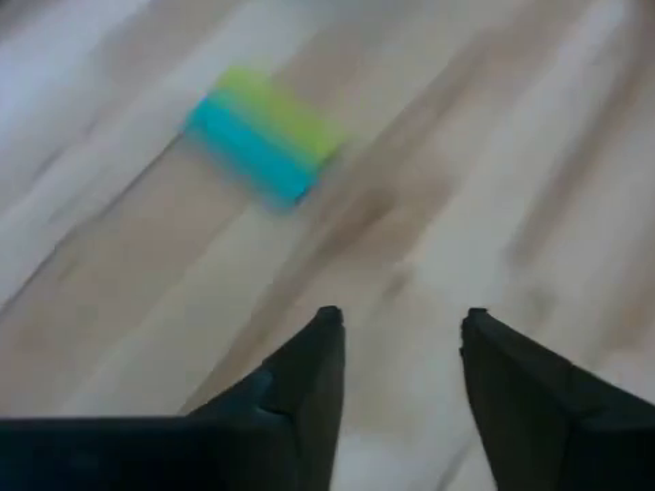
Q: Checking: how far is the spot at x=496, y=461 from my camera right now in cm?
A: 8.0
Q: What is the depth value of the spot at x=612, y=285 in cm?
A: 26.1
Q: What is the distance between the camera and the spot at x=365, y=81 in cm?
A: 28.0
Q: Report the point-to-point distance between the spot at x=524, y=449 and the spot at x=597, y=123. Give it in cm.
A: 29.6
Q: Would the spot at x=350, y=172 be farther from the viewpoint than the spot at x=276, y=397?
A: Yep
